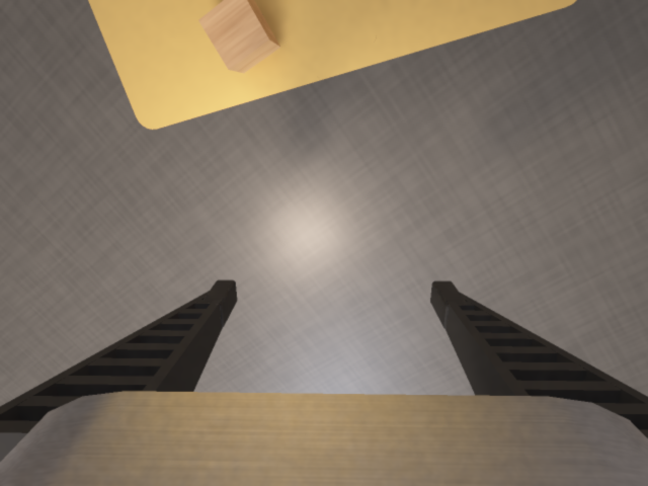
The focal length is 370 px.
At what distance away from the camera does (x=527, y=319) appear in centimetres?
28.2

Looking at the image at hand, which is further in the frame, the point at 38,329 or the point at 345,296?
the point at 38,329

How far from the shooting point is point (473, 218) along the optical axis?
0.259 m

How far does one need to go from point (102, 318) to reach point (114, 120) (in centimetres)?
17.3

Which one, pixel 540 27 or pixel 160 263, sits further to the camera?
pixel 160 263

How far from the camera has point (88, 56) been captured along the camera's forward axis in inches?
9.74

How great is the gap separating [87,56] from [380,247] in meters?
0.240

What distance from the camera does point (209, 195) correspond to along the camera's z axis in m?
0.274

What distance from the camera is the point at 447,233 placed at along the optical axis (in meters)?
0.264

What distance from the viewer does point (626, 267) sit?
0.851ft

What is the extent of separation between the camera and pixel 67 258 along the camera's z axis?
1.006 ft

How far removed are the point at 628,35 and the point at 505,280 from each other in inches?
6.48

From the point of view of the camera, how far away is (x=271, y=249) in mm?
284

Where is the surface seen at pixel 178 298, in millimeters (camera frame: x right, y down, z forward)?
(-122, 46, 309)

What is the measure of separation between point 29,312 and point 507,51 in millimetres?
430

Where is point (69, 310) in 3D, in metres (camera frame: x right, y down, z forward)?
(-0.226, 0.060, 0.326)

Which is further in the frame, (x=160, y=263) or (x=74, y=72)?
(x=160, y=263)
